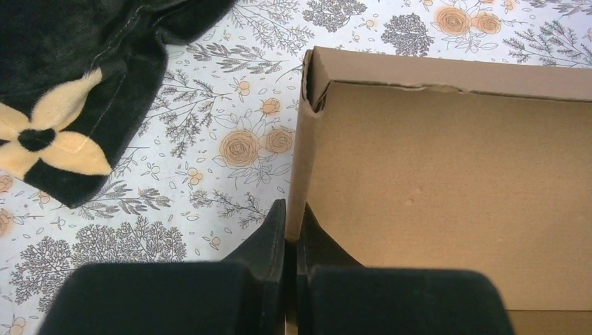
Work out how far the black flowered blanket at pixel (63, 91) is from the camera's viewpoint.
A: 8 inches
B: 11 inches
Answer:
B: 11 inches
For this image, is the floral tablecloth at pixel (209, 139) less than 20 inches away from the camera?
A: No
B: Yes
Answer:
B: Yes
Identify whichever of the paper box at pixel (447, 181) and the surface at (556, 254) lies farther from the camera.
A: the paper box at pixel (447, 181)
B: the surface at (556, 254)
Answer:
B: the surface at (556, 254)
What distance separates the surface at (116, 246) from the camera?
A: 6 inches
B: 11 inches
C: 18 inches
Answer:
B: 11 inches
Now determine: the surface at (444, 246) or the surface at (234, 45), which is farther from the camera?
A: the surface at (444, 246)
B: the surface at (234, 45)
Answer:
B: the surface at (234, 45)
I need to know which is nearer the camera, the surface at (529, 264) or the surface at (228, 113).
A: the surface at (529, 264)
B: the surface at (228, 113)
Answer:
A: the surface at (529, 264)
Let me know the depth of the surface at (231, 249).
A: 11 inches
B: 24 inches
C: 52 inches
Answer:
A: 11 inches
